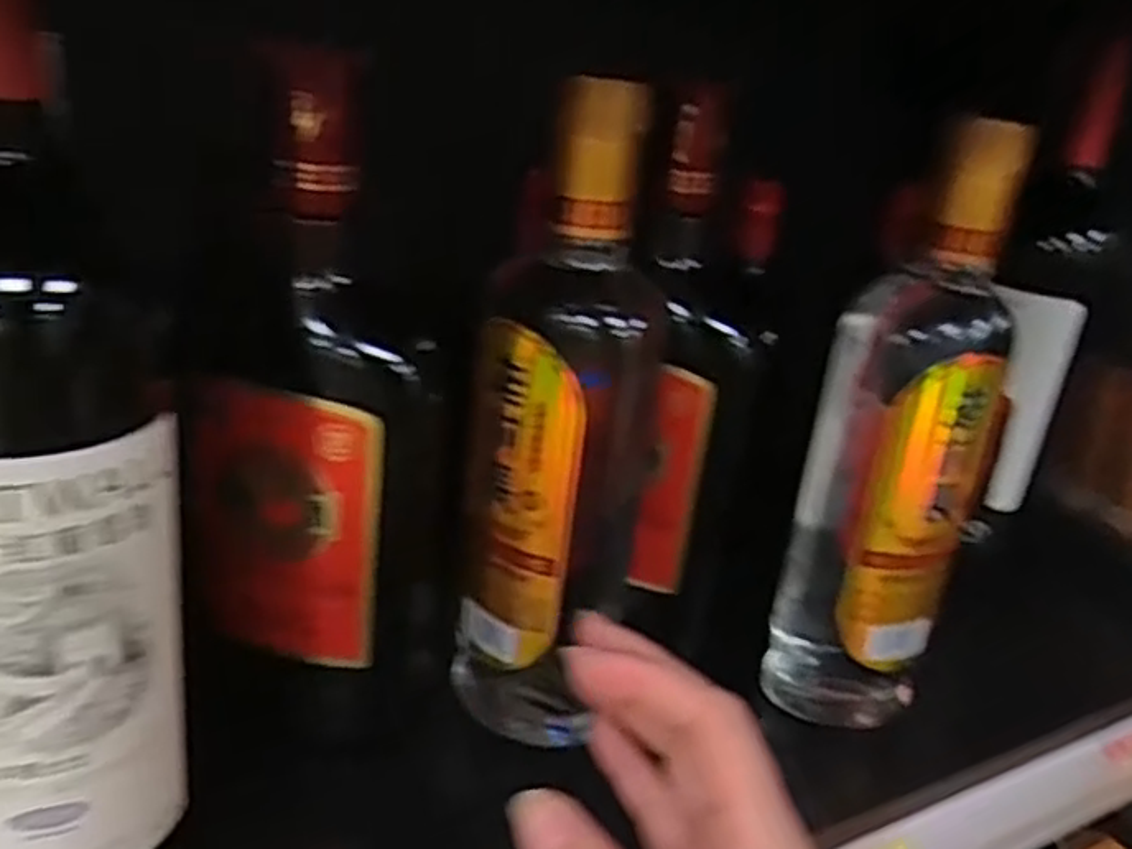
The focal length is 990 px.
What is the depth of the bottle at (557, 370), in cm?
36.1
